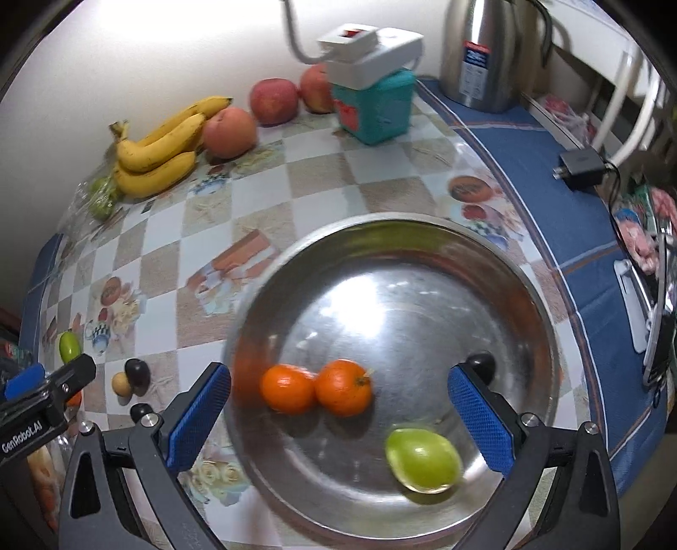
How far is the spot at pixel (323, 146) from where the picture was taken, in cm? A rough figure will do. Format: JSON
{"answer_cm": 27}

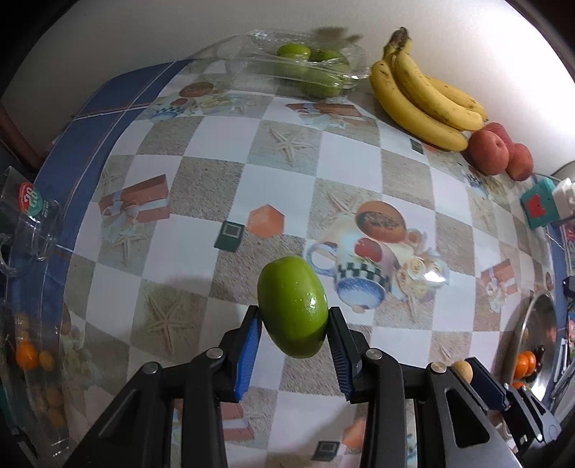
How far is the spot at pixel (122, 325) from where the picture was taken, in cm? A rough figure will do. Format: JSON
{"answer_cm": 14}

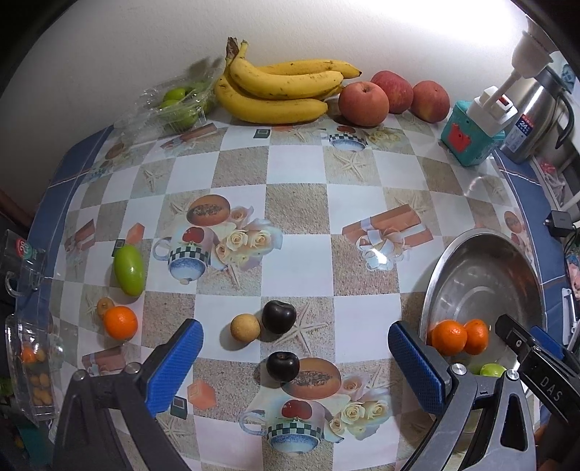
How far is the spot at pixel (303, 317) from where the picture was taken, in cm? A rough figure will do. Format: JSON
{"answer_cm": 19}

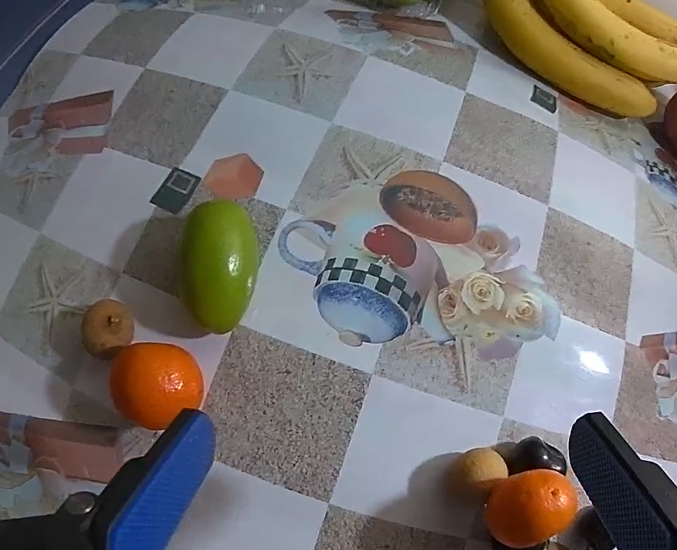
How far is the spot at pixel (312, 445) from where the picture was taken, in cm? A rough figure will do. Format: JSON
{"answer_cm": 17}

